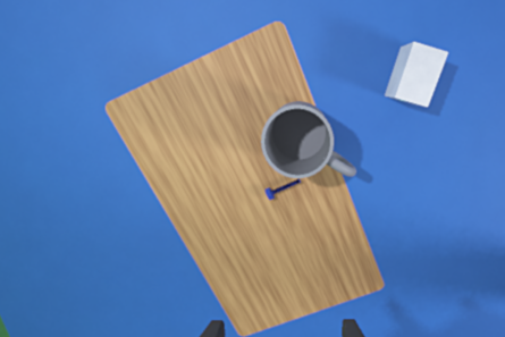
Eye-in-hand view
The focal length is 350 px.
Moving straight along its axis, the tool tip reaches the level of the block after 22.0 centimeters.
The displacement from the fingertips to the mug in the end-effector frame is 0.7 centimeters right, 5.0 centimeters up and 26.5 centimeters forward.
Measured sideways from the fingers, the position of the block is 11.6 centimeters right.
The horizontal and vertical correction to target point (476, 330) is 25.5 centimeters right and 21.3 centimeters down.
Compared with the jaws, the bolt is off to the left.
